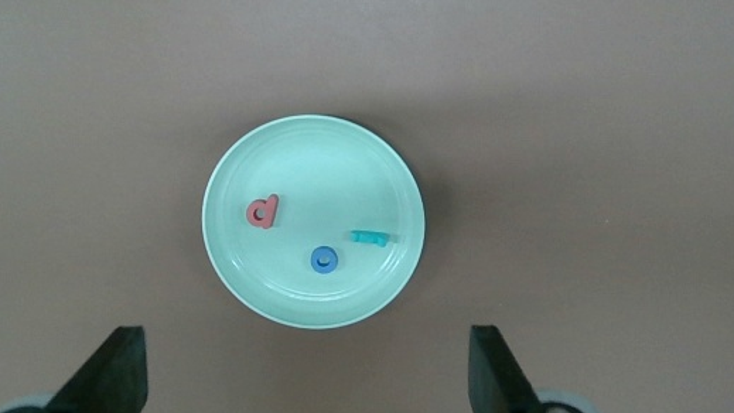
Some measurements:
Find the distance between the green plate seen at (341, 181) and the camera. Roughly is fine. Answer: 0.50 m
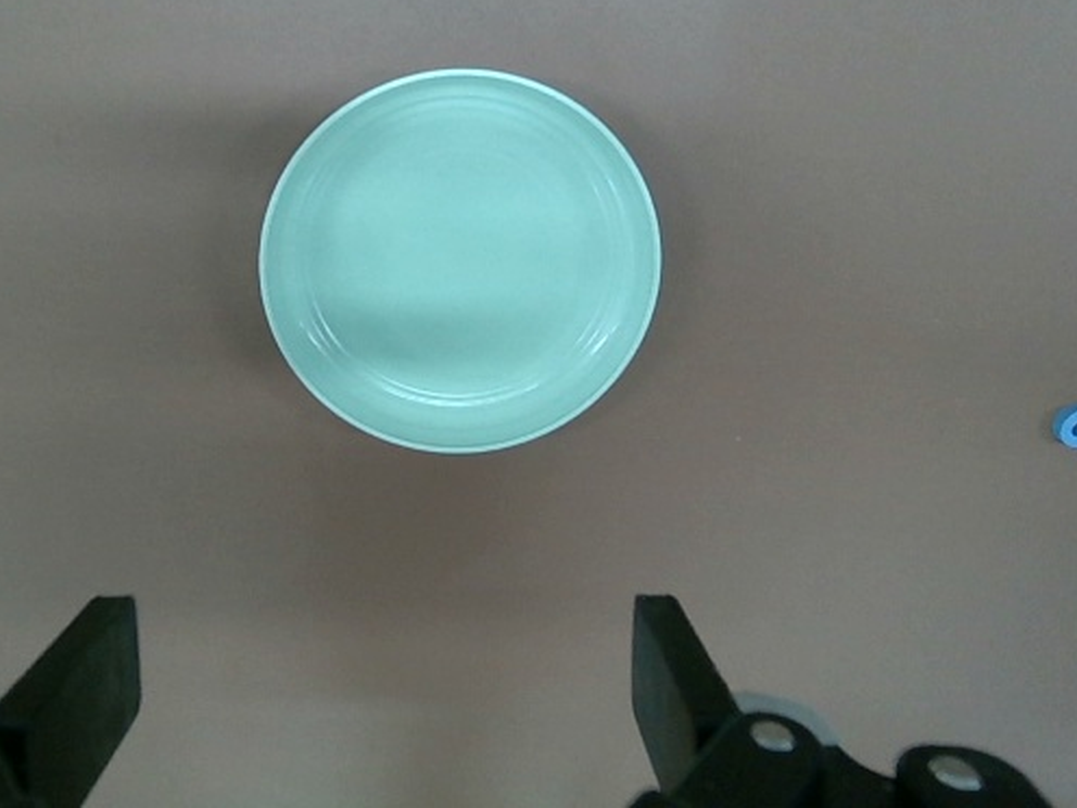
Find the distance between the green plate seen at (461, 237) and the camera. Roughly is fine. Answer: 0.43 m
